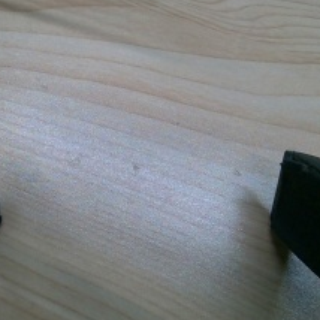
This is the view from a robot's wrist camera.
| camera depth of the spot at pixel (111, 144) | 11.1 cm |
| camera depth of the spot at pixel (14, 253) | 9.0 cm |
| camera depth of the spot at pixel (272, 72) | 13.5 cm |
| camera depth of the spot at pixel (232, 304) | 9.5 cm |
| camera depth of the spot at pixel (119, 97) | 11.9 cm |
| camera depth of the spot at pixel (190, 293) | 9.4 cm |
